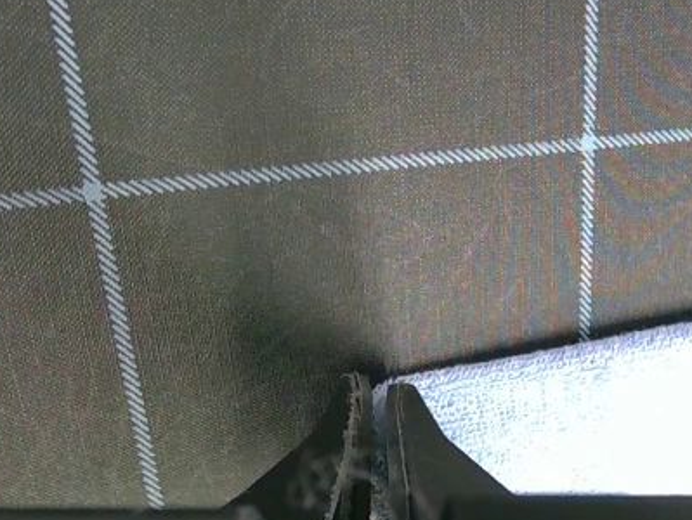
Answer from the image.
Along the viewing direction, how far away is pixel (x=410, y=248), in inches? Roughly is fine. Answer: 6 in
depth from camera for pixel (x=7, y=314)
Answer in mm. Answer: 132 mm
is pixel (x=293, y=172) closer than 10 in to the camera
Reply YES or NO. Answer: YES
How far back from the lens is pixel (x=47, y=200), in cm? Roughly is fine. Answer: 13 cm
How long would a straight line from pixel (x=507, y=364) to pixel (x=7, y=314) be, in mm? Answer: 105 mm
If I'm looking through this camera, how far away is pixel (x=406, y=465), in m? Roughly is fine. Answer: 0.09 m
